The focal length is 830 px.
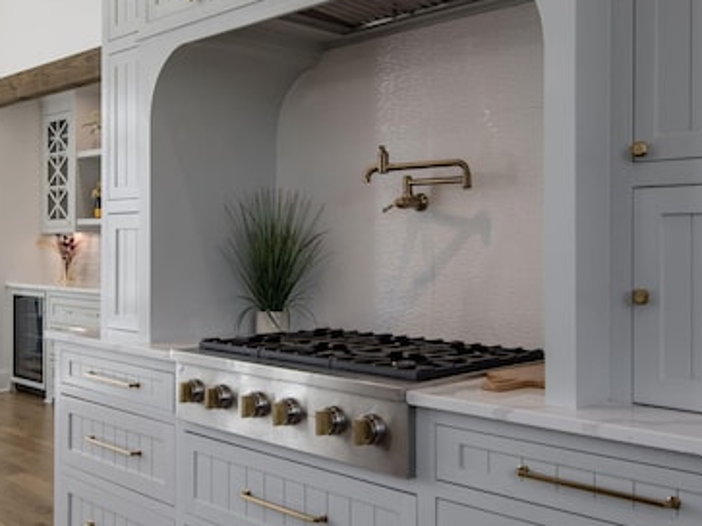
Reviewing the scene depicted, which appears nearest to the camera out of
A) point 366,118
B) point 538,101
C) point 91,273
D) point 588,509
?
point 588,509

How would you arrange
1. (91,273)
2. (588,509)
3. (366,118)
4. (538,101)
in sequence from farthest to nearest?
(91,273)
(366,118)
(538,101)
(588,509)

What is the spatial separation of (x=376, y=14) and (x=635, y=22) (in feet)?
3.33

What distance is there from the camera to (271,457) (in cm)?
216

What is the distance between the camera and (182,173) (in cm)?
274

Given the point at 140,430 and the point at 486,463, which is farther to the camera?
the point at 140,430

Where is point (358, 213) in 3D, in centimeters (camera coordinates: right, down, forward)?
(2, -16, 275)

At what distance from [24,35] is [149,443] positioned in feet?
14.9

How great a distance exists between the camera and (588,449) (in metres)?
1.55

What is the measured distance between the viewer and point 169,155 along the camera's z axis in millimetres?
2696

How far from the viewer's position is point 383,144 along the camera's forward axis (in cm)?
267

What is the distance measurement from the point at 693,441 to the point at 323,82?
1.84 metres

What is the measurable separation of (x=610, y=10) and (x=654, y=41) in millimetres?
112

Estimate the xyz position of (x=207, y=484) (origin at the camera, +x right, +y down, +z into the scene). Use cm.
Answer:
(-41, 63, 235)

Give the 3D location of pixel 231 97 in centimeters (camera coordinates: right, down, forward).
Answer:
(-41, -57, 285)

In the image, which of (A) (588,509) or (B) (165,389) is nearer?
(A) (588,509)

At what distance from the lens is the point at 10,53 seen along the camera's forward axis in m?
6.18

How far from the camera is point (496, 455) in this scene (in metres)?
1.70

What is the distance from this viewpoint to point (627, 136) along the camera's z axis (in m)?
1.75

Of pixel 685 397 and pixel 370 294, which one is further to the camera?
pixel 370 294

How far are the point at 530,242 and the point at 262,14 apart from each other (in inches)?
38.2

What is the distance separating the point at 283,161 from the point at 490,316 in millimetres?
1008

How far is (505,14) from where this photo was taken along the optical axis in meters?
2.34
